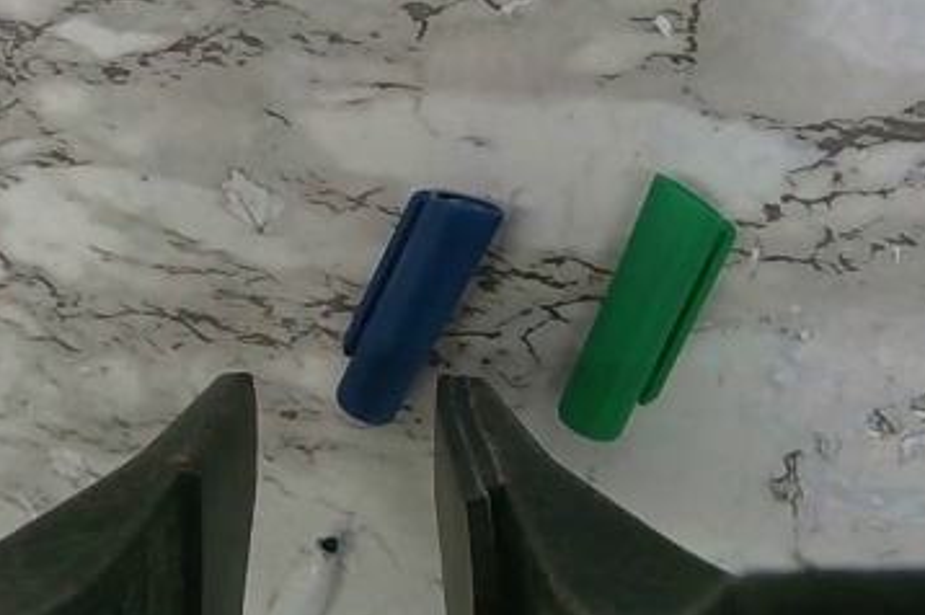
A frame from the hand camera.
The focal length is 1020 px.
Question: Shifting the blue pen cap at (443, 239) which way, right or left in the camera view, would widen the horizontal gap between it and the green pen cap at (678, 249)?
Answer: Left

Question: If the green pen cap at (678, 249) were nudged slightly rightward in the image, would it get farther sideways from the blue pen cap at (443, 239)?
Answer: Yes

